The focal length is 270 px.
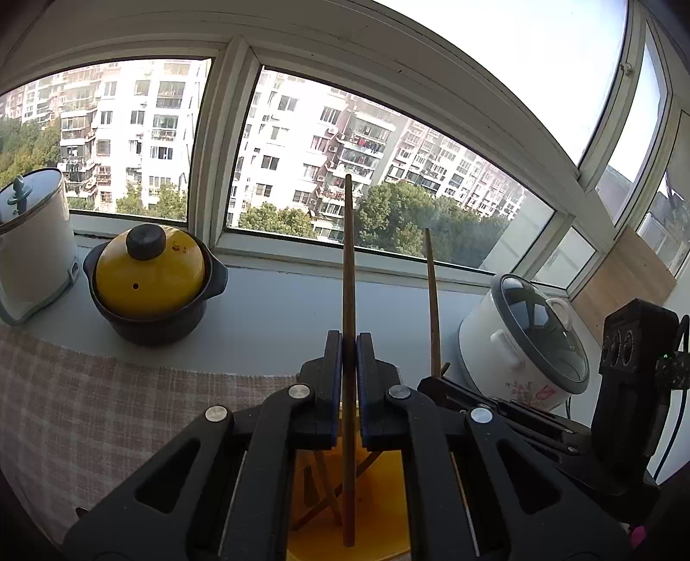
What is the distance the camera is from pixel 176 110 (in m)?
0.274

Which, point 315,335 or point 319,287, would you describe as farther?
point 319,287

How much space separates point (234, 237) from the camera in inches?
17.23

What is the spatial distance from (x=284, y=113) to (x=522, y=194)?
1.895 feet

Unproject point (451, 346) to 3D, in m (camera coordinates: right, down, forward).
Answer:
(0.197, 0.139, 0.458)

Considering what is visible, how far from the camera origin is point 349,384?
0.370ft

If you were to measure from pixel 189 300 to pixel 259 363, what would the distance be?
11.7 centimetres

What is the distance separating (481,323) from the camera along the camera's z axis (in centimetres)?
37.8

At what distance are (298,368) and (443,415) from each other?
275 millimetres

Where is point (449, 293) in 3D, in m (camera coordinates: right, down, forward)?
(0.248, 0.051, 0.605)

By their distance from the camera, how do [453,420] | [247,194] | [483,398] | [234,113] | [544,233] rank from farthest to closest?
[544,233], [247,194], [234,113], [483,398], [453,420]

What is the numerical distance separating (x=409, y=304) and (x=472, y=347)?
0.164 m

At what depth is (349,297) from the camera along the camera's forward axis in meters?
0.138

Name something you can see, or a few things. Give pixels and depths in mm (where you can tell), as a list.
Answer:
- white lidded pot (30,242)
- checked cloth (108,414)
- brown wooden chopstick (348,268): 144 mm
- yellow-lidded black clay pot (151,281): 219 mm
- white floral rice cooker (526,341): 290 mm
- yellow utensil holder (388,496)

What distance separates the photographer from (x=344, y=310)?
0.136 m

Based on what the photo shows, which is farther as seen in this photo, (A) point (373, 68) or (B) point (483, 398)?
(A) point (373, 68)

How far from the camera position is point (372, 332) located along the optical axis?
41.8cm

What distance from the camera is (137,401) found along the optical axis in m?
0.194
